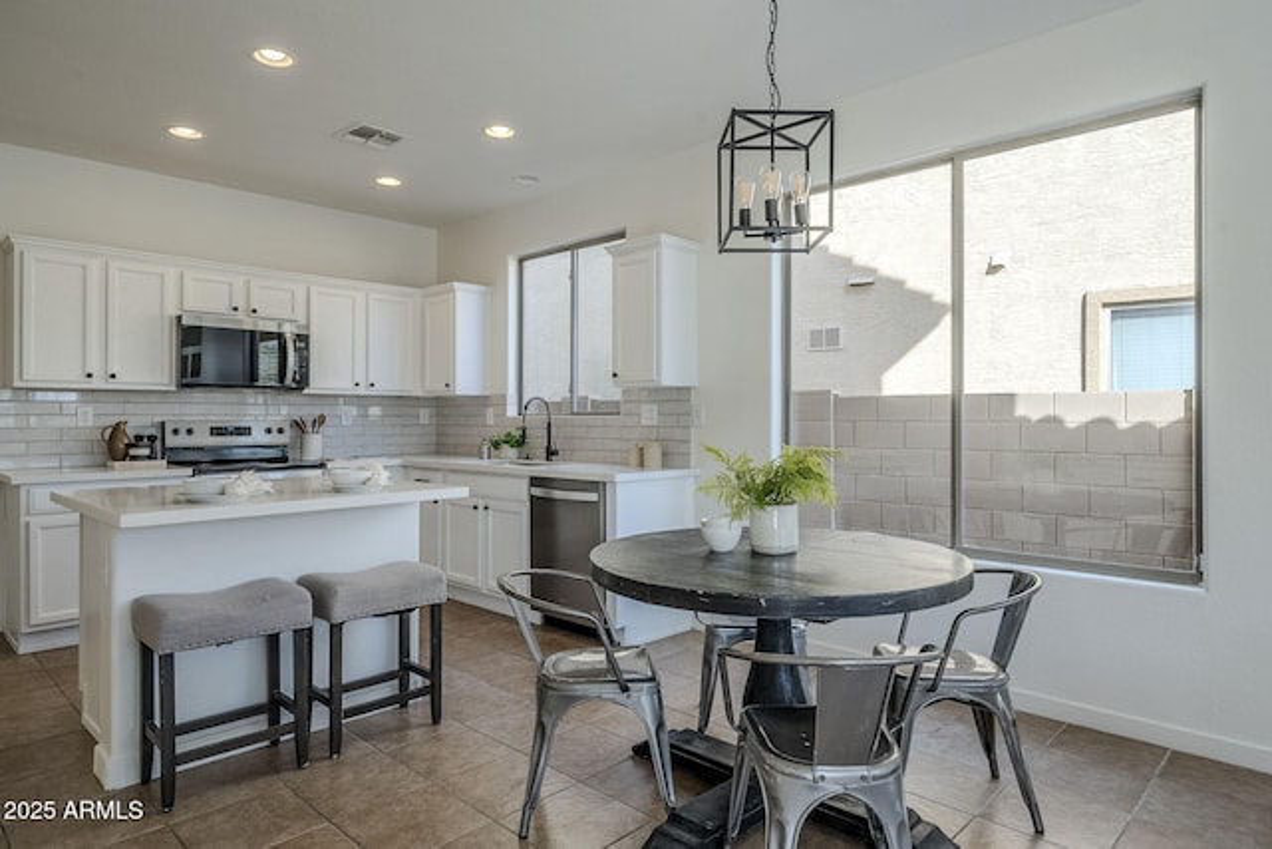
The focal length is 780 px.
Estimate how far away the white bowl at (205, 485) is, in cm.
285.1
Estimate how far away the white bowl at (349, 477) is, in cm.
312.1
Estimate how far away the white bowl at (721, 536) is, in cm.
245.3
